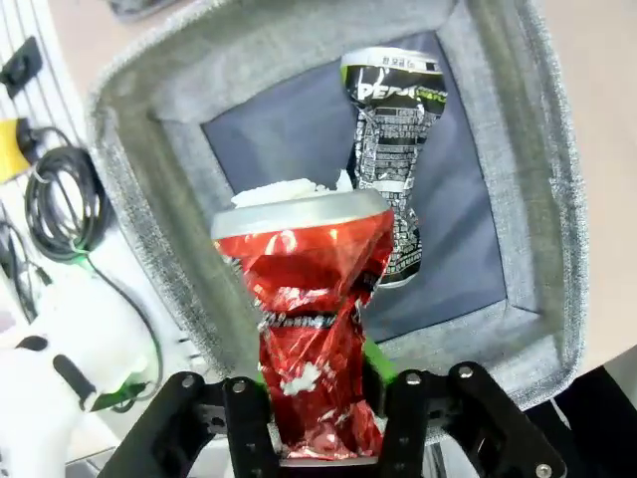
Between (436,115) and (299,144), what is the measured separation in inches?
3.46

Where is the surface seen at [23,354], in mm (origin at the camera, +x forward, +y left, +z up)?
(273, 309, -113)

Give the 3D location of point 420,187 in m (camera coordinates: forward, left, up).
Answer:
(0.227, -0.066, 0.038)

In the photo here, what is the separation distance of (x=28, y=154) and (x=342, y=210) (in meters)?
0.475

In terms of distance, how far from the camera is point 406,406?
91 millimetres

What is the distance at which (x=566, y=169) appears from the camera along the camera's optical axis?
0.150 m

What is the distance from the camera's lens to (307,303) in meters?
0.097

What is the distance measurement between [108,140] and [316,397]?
6.00 inches

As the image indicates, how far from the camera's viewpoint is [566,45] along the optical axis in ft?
0.613

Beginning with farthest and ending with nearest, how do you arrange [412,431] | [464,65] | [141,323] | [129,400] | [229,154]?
[129,400] → [141,323] → [229,154] → [464,65] → [412,431]

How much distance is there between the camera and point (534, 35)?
4.93 inches

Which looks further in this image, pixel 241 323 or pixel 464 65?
pixel 241 323

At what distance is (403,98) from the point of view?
0.165 m

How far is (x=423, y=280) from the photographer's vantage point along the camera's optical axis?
254 mm

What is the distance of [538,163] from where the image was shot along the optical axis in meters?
0.185

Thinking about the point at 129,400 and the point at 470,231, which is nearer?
the point at 470,231

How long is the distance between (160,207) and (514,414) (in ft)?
0.625

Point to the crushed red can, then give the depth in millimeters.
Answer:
(310, 300), 97 millimeters
